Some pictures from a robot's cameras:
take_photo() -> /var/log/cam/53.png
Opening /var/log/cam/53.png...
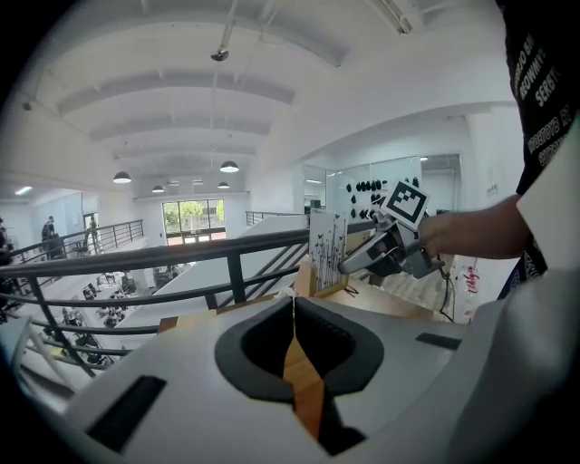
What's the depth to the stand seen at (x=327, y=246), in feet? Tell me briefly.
Depth: 0.7 feet.
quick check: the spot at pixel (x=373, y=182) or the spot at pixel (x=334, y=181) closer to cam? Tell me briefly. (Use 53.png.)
The spot at pixel (x=373, y=182) is closer.
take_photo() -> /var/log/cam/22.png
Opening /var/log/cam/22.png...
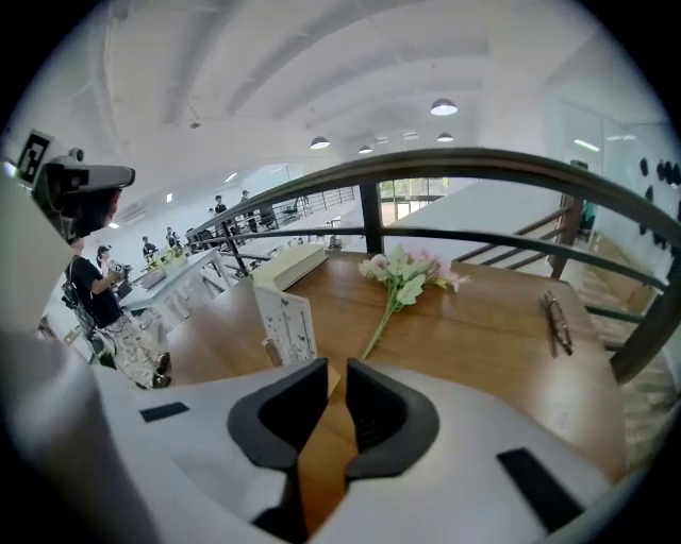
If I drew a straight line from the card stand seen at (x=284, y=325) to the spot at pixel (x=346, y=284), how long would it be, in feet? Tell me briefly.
Close to 0.8 feet.
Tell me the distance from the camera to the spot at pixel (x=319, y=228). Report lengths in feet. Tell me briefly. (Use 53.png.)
That's 0.7 feet.
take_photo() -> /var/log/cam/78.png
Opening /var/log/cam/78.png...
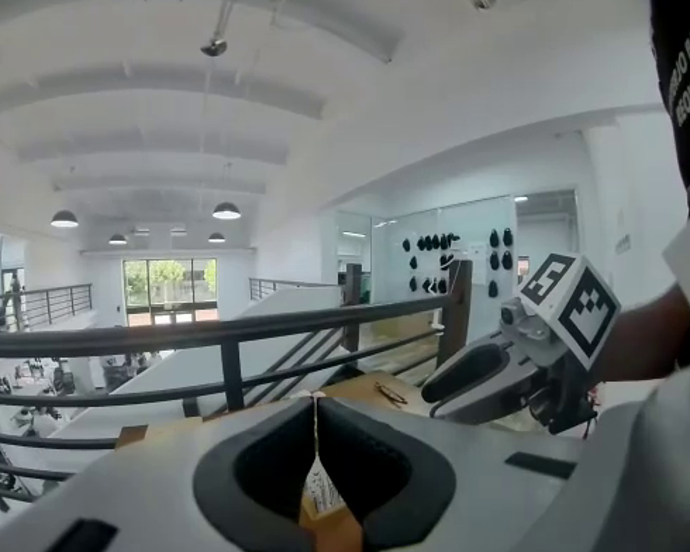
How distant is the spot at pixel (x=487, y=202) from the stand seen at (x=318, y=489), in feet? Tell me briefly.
Looks like 13.1 feet.
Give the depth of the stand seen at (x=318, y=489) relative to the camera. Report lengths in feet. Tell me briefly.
It's 0.9 feet away.
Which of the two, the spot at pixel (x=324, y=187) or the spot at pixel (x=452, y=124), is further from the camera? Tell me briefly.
the spot at pixel (x=324, y=187)
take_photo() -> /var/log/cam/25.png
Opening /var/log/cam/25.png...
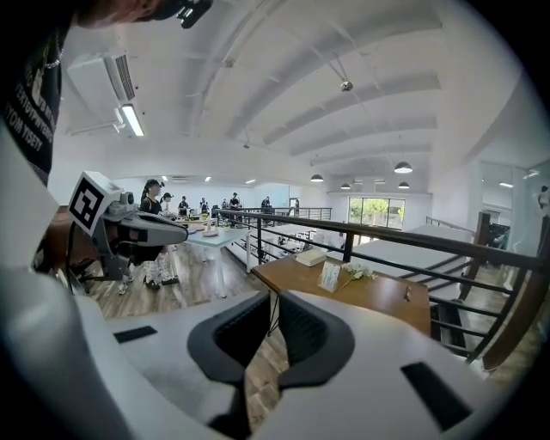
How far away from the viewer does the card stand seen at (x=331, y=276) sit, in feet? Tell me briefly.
It's roughly 2.0 feet from the lens.
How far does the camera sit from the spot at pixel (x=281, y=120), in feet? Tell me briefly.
Somewhere near 10.9 feet.
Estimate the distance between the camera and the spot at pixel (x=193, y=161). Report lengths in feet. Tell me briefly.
I'd say 11.4 feet.
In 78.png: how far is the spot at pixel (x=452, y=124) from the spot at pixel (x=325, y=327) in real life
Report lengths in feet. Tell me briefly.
About 6.3 feet, straight-line.
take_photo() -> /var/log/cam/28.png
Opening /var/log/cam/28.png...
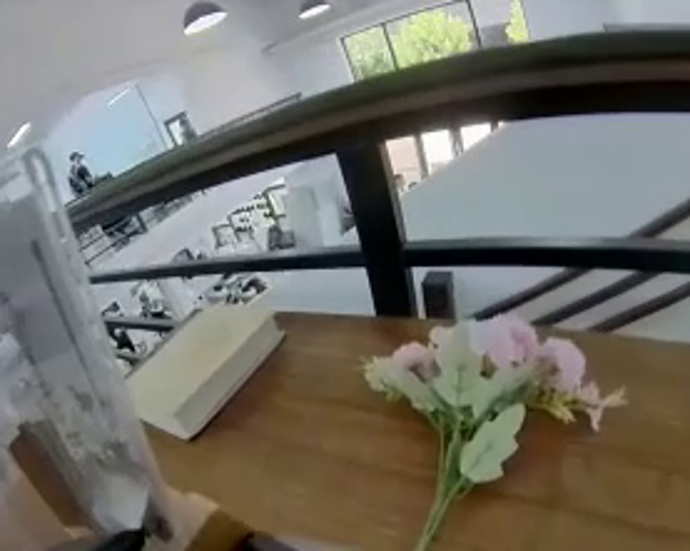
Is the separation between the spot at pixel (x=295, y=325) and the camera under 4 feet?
yes
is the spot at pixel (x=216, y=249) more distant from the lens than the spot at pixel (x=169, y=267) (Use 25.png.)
no
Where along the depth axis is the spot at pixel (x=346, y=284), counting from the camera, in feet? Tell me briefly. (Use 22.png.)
That's 1.3 feet.
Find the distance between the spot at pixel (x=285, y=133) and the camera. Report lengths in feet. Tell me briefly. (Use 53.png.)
It's roughly 10.2 feet from the lens.
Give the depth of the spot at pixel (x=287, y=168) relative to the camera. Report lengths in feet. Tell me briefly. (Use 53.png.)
Looks like 11.4 feet.
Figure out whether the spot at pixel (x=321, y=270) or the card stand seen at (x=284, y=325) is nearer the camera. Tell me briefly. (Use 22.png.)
Looks like the card stand seen at (x=284, y=325).
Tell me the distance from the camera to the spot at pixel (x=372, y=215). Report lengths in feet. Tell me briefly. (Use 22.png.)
Maybe 1.7 feet.
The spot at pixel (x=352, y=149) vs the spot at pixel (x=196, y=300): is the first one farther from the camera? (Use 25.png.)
yes
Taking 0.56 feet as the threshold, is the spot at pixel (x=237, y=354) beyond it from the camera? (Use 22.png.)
yes
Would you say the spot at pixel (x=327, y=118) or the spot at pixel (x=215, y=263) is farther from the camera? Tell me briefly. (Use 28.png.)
The spot at pixel (x=215, y=263) lies farther out.
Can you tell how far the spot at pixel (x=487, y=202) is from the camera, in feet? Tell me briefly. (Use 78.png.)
Its depth is about 10.2 feet.
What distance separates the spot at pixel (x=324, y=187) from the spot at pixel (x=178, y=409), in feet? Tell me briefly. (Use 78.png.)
My estimate is 11.3 feet.
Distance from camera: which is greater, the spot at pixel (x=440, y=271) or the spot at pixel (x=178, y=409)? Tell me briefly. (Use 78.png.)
The spot at pixel (x=440, y=271) is the more distant one.
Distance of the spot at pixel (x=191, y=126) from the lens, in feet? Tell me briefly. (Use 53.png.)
Looks like 8.7 feet.
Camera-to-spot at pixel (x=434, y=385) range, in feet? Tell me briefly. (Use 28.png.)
I'd say 1.1 feet.
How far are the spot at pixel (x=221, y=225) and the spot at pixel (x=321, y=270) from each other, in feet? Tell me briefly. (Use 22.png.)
I'd say 4.4 feet.
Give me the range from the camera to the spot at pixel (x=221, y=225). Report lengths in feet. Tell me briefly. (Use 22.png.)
It's roughly 4.0 feet from the lens.
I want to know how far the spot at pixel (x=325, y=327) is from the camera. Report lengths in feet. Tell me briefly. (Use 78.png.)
The camera is 2.7 feet from the spot at pixel (x=325, y=327).
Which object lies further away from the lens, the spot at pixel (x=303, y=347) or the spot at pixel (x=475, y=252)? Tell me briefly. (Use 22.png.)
I think the spot at pixel (x=475, y=252).
